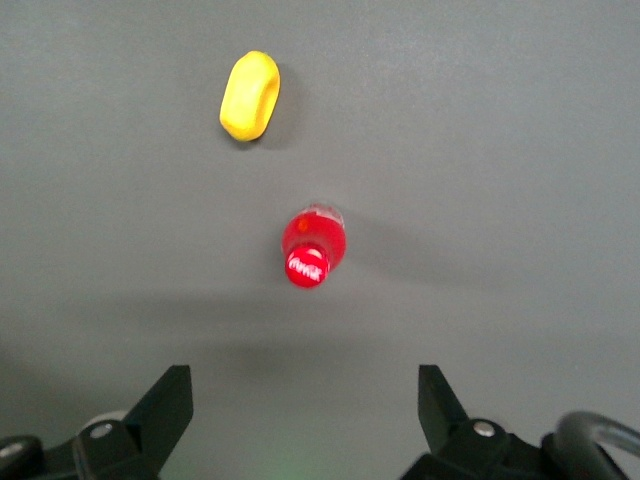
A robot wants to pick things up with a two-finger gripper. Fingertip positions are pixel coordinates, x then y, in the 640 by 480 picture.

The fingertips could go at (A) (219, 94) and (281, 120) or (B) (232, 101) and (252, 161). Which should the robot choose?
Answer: A

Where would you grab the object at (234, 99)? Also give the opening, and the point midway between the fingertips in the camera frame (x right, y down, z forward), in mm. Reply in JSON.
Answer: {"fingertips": [[222, 87], [282, 111]], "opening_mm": 62, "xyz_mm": [-70, -137, 373]}

